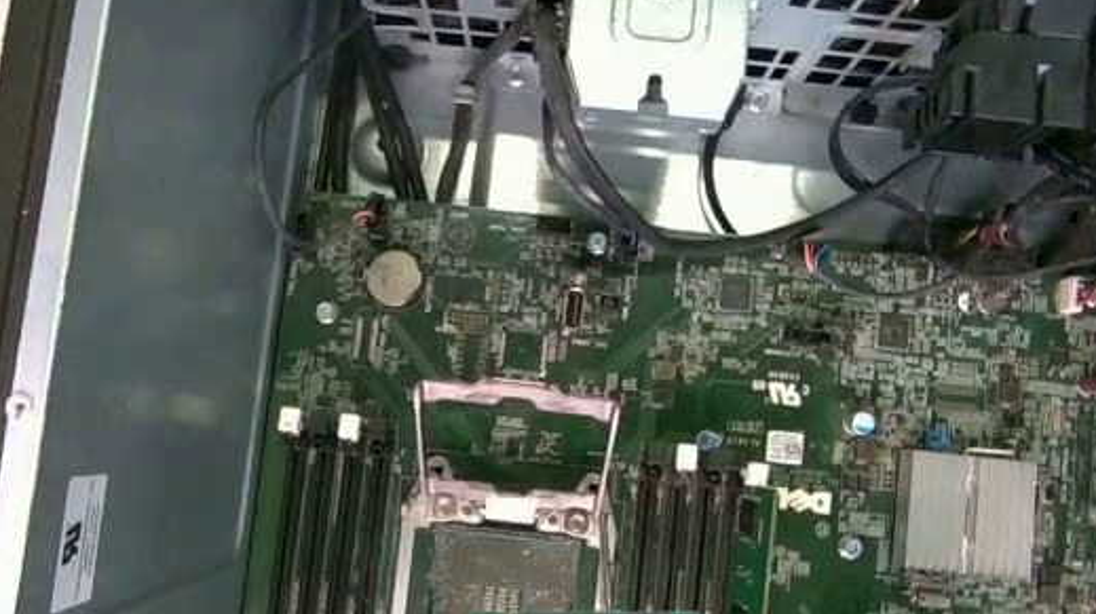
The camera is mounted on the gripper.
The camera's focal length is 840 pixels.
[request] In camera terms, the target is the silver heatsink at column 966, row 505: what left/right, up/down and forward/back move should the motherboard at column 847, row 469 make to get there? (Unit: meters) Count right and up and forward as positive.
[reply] [0.037, -0.011, -0.011]
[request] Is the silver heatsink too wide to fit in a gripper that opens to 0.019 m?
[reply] Yep.
